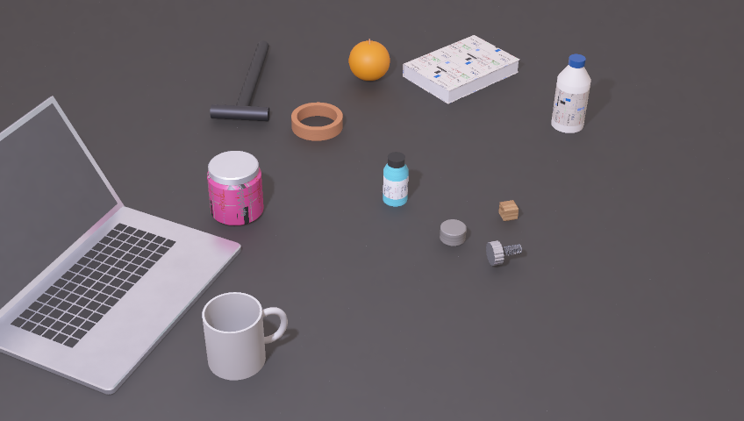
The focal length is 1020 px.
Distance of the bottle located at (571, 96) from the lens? It's 1.87 metres away.
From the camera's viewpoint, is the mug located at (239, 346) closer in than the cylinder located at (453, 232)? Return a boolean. True
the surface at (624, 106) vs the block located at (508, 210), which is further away The farther one is the surface at (624, 106).
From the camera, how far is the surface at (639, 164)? The surface at (639, 164) sits about 1.84 metres away.
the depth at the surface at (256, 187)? It's 1.66 metres away.
